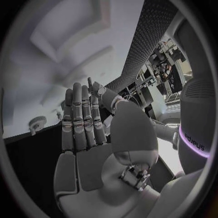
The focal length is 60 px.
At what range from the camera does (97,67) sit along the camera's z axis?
12.2 centimetres

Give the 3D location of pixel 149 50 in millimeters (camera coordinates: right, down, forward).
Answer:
(160, -177, 156)

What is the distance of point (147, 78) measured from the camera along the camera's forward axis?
3.382ft

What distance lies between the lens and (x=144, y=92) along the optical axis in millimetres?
1163

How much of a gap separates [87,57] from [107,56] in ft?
0.139

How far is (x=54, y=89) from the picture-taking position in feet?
0.303

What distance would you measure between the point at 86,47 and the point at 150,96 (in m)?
1.413

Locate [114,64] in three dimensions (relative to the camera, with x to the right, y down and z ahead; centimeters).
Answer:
(2.2, -9.6, 15.0)

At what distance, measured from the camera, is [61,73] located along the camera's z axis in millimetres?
77

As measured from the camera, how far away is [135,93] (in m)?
1.283

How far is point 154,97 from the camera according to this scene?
2.648m

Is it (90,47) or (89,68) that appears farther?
(89,68)

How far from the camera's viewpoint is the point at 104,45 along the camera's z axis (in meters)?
0.080

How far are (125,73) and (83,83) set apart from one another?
8.29 inches

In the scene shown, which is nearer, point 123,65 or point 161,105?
point 123,65

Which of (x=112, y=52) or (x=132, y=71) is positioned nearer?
(x=112, y=52)

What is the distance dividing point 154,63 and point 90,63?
2.471 meters

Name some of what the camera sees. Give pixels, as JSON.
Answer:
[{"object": "small toothed gear", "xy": [36, 123]}]
